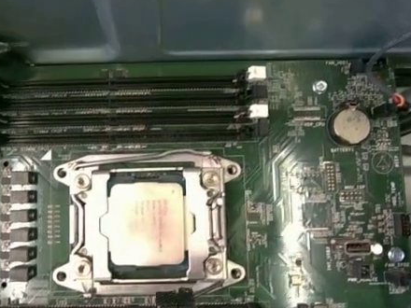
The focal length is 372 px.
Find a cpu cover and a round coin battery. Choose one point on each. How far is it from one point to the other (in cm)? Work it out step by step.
Cpu cover: at (209, 216), depth ≈ 19.7 cm
Round coin battery: at (349, 126), depth ≈ 20.1 cm
Offset across the image ≈ 9.2 cm
Depth offset = 20.1 − 19.7 = 0.4 cm
Distance = √(offset across the image² + depth offset²) = √(9.2² + 0.4²) = 9.2 cm
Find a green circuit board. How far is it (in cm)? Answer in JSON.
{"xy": [305, 187], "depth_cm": 20.4}
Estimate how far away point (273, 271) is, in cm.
19.9
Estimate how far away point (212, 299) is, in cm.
19.8
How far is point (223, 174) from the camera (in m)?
0.201
